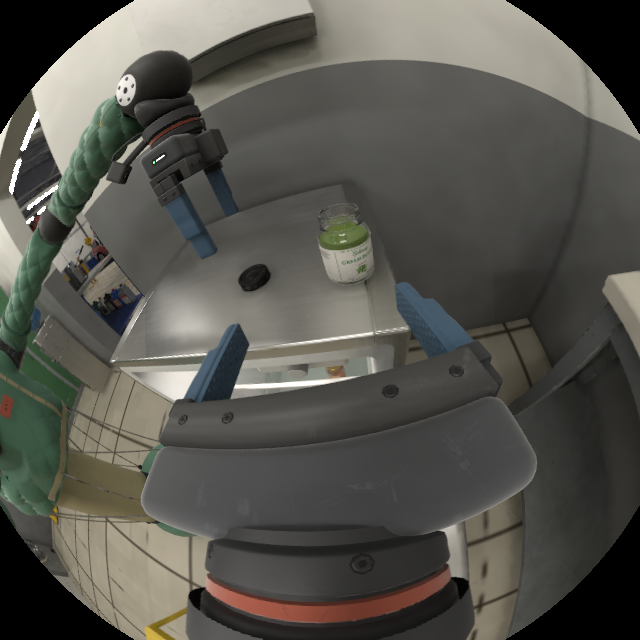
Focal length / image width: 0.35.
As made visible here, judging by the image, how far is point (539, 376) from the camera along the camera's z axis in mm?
748

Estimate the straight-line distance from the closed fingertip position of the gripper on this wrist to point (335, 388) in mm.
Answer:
92

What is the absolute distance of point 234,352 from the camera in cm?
13.6

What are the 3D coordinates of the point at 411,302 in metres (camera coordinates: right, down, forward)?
(0.051, -0.010, 0.117)

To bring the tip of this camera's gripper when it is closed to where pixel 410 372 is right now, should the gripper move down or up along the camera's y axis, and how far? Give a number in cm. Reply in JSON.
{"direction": "down", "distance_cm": 1.8}

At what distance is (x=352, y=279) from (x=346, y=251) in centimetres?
3.9

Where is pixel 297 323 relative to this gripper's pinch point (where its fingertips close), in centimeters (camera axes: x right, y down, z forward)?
(-2.3, 0.7, 9.3)

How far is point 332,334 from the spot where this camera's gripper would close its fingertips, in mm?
75

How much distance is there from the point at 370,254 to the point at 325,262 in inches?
2.08

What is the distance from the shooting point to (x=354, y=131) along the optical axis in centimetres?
42.8

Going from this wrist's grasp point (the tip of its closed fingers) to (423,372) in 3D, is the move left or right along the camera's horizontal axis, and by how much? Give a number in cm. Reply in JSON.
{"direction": "right", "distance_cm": 3.2}

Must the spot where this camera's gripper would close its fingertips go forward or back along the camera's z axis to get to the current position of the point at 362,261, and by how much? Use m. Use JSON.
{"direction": "forward", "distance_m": 0.084}

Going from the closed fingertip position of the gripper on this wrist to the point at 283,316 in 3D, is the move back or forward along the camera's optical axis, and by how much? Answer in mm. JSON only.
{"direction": "forward", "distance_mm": 105}

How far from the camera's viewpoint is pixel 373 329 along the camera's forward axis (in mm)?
216

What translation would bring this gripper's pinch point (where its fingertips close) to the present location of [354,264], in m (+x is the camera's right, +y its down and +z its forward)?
(0.040, -0.058, 0.083)

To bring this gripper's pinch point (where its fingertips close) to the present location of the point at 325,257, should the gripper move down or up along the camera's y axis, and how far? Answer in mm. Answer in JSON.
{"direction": "up", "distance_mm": 67}

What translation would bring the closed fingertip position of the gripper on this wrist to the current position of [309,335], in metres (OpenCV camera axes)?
(-0.009, 0.019, 0.078)

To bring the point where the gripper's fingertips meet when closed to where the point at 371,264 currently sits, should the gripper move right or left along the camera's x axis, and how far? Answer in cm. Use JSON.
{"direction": "right", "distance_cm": 6.2}

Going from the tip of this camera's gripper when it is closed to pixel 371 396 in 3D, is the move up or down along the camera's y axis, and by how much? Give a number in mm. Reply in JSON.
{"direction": "down", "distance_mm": 24}

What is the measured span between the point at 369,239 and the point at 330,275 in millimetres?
64
